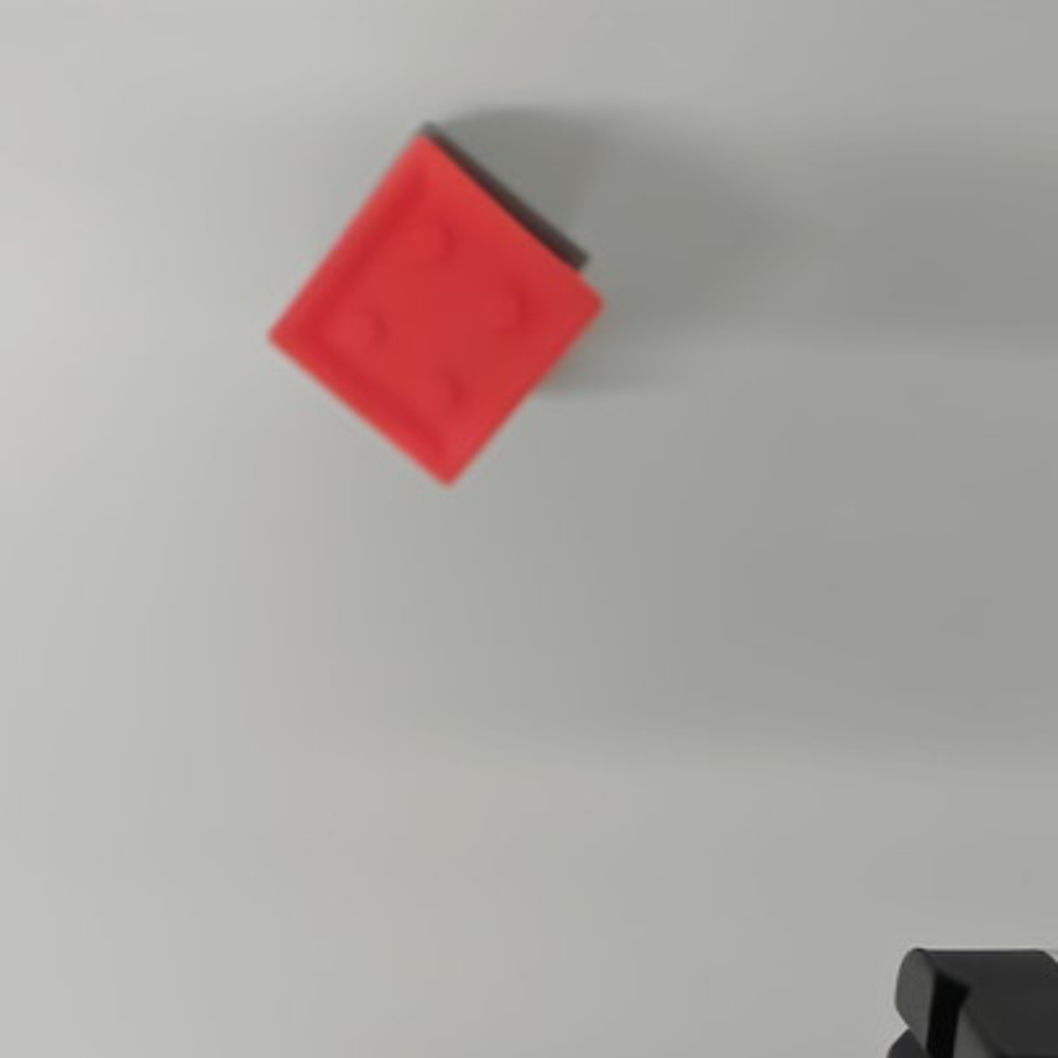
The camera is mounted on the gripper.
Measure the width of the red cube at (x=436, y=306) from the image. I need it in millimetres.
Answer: 54 millimetres
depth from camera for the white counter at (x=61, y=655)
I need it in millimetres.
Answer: 427 millimetres
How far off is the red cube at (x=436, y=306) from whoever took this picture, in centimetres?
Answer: 29.4 centimetres
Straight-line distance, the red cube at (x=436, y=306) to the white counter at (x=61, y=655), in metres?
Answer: 0.195 metres
